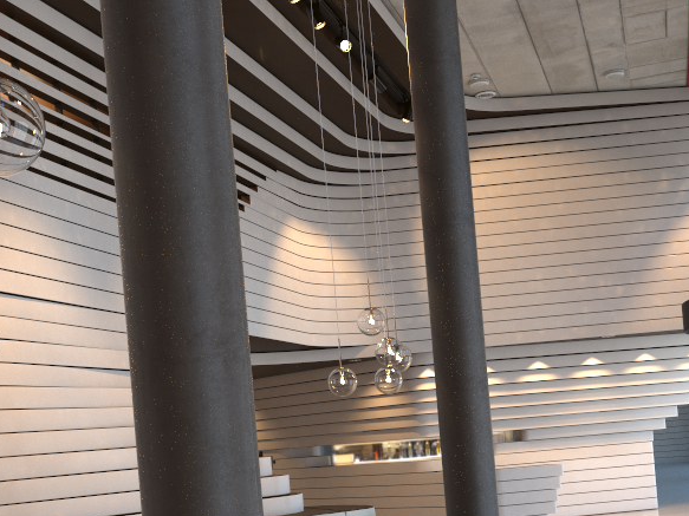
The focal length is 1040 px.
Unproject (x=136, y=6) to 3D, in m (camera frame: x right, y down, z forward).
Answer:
(-0.62, -0.73, 3.25)

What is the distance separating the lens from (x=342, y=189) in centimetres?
1558

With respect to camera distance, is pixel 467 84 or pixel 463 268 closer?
pixel 463 268

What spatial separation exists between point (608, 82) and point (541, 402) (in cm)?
472

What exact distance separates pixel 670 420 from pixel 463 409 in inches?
1000

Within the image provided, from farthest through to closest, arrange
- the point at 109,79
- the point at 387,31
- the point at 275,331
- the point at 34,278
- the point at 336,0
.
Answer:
1. the point at 275,331
2. the point at 387,31
3. the point at 336,0
4. the point at 34,278
5. the point at 109,79

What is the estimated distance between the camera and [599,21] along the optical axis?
12.8m

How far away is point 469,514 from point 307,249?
8275mm

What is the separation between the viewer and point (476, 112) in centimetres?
1518

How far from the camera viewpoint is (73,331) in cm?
890

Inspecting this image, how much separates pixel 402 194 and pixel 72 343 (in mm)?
7700

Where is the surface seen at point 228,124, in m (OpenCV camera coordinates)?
(-0.36, -0.40, 3.34)

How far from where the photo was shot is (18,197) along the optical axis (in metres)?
8.45

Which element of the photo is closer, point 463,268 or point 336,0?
point 463,268

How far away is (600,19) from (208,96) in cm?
1029

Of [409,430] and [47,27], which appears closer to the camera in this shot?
[47,27]

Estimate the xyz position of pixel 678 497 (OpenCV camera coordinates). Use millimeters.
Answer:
(5920, 4205, 18013)

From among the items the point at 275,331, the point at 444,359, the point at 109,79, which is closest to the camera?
the point at 109,79

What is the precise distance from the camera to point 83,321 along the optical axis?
9095 millimetres

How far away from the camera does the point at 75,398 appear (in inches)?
337

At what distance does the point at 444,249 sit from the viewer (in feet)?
24.3

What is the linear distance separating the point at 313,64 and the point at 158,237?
935 centimetres

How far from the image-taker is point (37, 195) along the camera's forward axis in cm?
871
